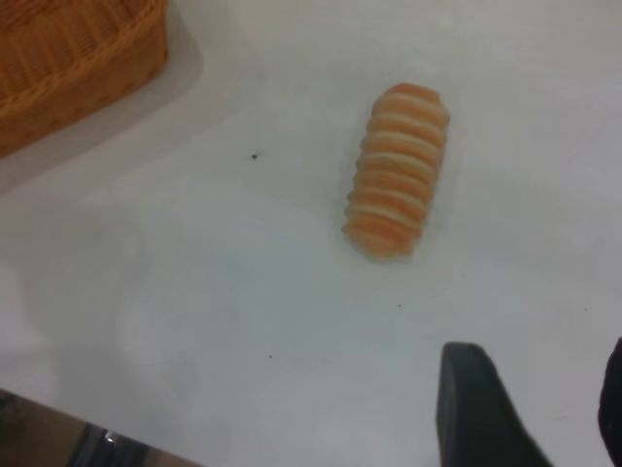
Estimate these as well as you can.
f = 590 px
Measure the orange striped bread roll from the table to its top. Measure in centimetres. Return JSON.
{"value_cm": 4.1}
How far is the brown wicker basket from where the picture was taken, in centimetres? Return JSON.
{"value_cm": 53.7}
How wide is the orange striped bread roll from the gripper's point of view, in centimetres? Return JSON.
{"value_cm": 6.0}
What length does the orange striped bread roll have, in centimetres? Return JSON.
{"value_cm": 14.4}
